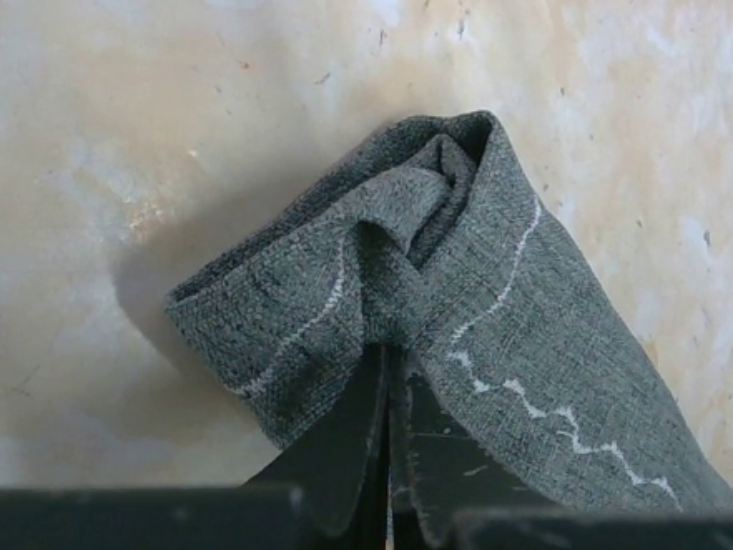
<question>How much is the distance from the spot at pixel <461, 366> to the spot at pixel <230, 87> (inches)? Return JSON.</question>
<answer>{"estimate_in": 3.0}</answer>
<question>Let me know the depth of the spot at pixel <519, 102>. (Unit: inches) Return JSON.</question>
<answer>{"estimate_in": 7.6}</answer>
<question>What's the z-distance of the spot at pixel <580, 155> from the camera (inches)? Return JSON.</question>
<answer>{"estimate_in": 8.2}</answer>
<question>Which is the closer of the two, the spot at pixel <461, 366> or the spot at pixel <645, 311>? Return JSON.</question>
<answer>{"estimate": "spot at pixel <461, 366>"}</answer>
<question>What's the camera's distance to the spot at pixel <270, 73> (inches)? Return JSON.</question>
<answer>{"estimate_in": 5.8}</answer>
